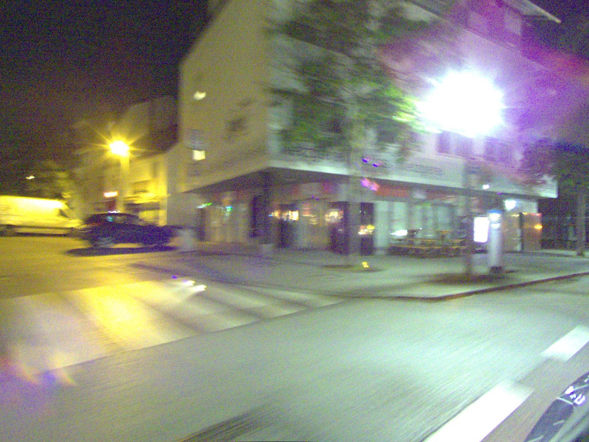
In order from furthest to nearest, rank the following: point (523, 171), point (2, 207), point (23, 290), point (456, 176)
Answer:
point (2, 207) → point (523, 171) → point (456, 176) → point (23, 290)

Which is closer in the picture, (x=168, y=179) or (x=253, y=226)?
(x=253, y=226)

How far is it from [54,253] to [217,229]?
9262 millimetres

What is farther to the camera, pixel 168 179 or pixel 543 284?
pixel 168 179

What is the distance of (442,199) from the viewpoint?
749 inches

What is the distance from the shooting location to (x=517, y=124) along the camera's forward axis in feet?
68.7

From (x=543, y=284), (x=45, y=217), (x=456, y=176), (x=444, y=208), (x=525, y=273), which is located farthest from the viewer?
(x=45, y=217)

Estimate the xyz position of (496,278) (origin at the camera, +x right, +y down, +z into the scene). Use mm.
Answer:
(4969, 1362, 9315)

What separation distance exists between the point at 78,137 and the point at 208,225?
90.0 feet

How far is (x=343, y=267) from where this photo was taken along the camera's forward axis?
10667mm

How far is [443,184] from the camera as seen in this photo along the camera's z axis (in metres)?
17.9

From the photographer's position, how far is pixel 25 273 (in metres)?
8.89

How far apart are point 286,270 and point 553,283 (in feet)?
21.9

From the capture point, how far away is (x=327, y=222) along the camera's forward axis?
16.3 metres

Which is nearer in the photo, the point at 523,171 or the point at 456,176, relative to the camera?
the point at 456,176

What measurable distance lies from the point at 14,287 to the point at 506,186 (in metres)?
21.8

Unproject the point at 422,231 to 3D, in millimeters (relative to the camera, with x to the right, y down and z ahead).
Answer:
(6395, 488, 18747)

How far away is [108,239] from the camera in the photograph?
1598 centimetres

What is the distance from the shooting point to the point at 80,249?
15.4 meters

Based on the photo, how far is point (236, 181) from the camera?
55.7 feet

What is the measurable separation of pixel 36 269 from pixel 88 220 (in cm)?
666

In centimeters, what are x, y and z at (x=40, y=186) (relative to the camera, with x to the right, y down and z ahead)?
(-1959, -256, 2713)

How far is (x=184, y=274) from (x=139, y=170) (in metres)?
22.5
